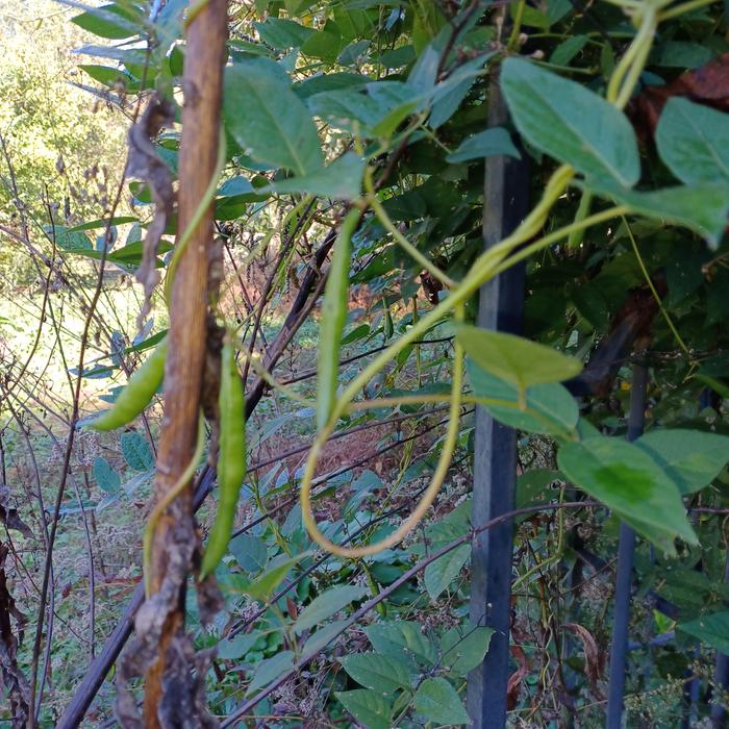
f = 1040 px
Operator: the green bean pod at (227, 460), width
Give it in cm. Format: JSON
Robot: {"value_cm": 0.8}
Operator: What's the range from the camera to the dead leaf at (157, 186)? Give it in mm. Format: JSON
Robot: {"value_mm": 333}
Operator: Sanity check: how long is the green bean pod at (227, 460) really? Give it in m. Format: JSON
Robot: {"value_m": 0.076}
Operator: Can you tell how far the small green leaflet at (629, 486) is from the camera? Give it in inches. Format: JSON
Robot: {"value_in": 12.9}
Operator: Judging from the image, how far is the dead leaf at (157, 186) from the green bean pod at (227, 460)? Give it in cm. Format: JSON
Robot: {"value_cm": 9.2}
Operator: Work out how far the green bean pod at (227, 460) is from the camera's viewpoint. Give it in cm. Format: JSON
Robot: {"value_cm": 34.7}
